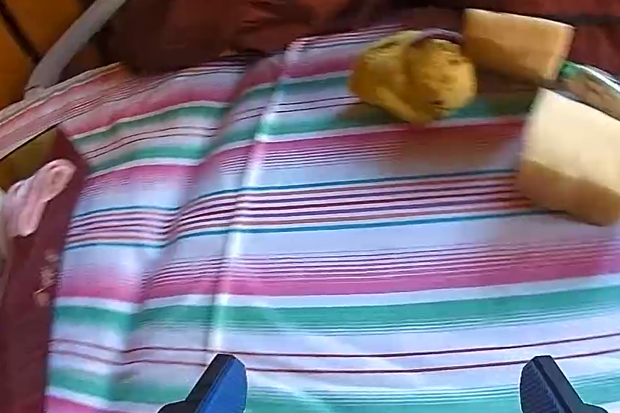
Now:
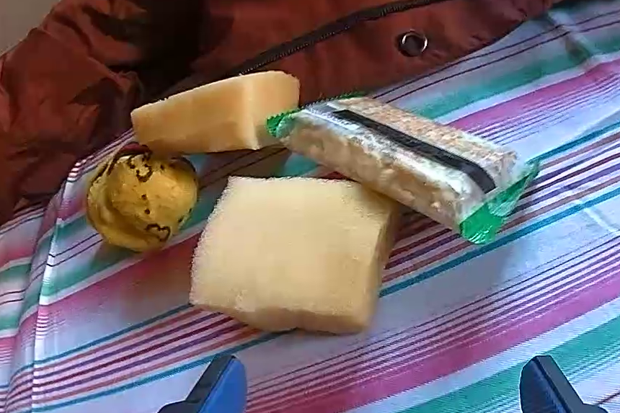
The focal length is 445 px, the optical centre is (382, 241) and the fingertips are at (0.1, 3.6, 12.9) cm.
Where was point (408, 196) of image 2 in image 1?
out of view
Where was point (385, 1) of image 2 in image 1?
out of view
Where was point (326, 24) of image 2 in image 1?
[593, 14]
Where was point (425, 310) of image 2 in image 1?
out of view
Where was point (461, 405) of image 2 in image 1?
out of view
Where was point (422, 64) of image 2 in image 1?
out of view
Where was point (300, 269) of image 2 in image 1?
[605, 164]
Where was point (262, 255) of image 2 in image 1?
[579, 146]
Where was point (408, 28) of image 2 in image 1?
out of view
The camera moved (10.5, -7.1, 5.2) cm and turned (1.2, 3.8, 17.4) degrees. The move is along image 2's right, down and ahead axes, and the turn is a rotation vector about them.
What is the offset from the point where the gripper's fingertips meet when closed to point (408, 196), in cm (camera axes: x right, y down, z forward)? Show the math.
Same point in image 1: out of view, so can't triangulate
Depth ≈ 15.4 cm
Right of the camera = (x - centre x) · depth / focal length = (408 - 382) · 15.4 / 445 = 0.9 cm
Down from the camera = (y - centre y) · depth / focal length = (196 - 241) · 15.4 / 445 = -1.6 cm
From the fingertips = (right, down, depth) - fingertips = (0.9, -1.6, 15.4) - (0.1, 3.6, 12.9) = (0.8, -5.2, 2.5) cm
Between the fingers? no
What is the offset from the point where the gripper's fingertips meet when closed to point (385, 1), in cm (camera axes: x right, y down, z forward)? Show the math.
Same point in image 1: out of view, so can't triangulate
Depth ≈ 21.5 cm
Right of the camera ≈ 0.2 cm
Down from the camera ≈ -13.0 cm
From the fingertips = (right, down, depth) - fingertips = (0.2, -13.0, 21.5) - (0.1, 3.6, 12.9) = (0.1, -16.6, 8.6) cm
Between the fingers? no
